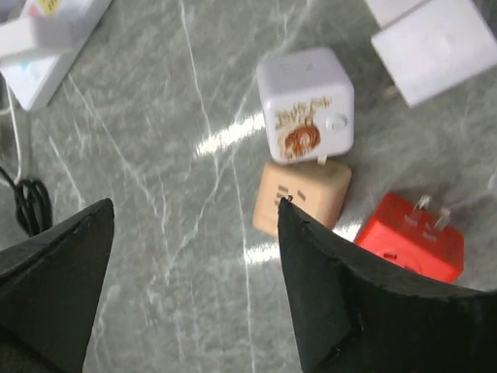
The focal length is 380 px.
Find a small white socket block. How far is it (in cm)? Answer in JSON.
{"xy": [443, 45], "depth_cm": 22.8}
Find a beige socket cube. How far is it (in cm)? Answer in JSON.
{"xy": [317, 187], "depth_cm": 26.6}
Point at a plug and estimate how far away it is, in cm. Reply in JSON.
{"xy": [414, 239], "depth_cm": 24.2}
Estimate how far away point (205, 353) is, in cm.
45.8
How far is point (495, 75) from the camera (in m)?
0.242
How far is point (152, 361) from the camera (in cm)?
52.2
